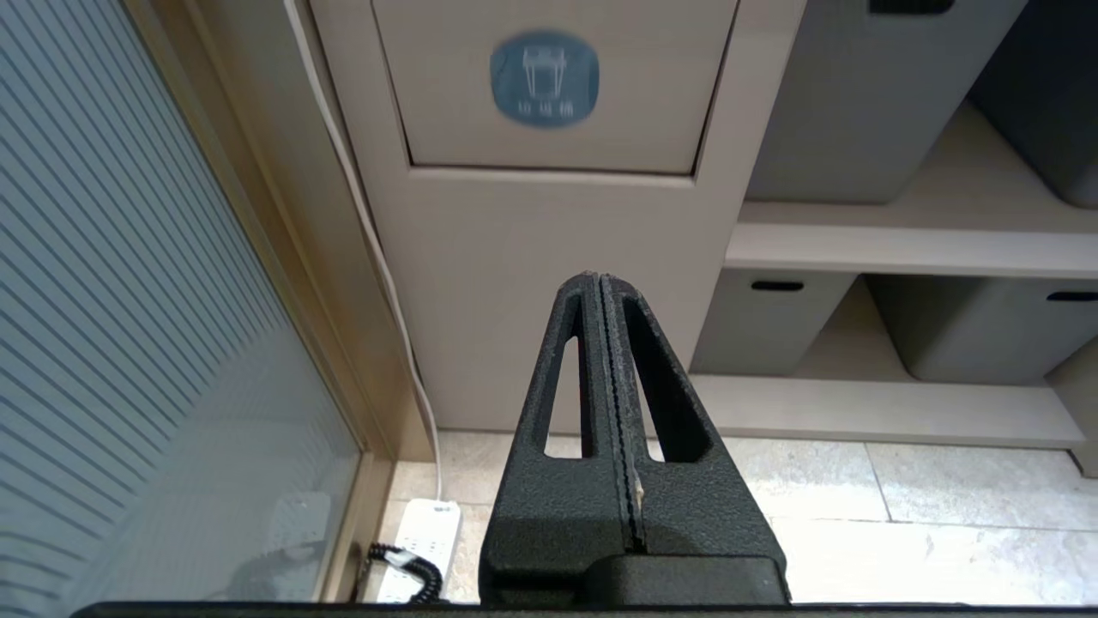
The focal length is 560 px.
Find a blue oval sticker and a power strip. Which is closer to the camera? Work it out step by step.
Blue oval sticker: at (543, 67), depth: about 48.8 cm
Power strip: at (432, 518), depth: about 86.9 cm
Depths: 48.8 < 86.9
Closer to the camera: blue oval sticker
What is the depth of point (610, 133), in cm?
53.9
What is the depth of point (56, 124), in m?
0.34
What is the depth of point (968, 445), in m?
0.97
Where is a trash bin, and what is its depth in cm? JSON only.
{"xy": [985, 331], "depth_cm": 88.5}
